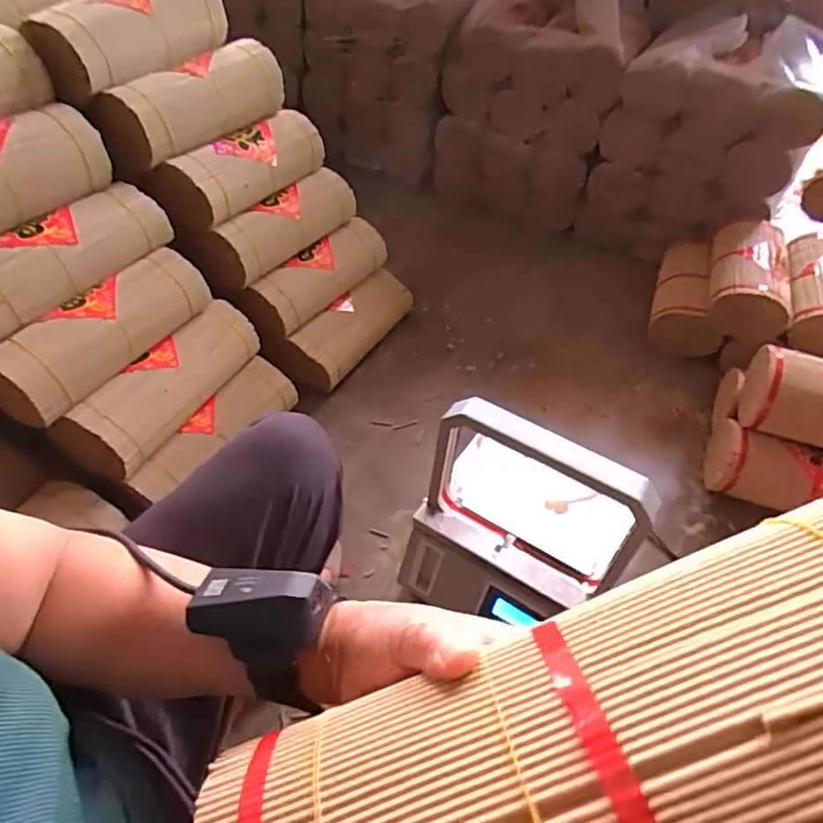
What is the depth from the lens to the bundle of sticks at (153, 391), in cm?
93.1
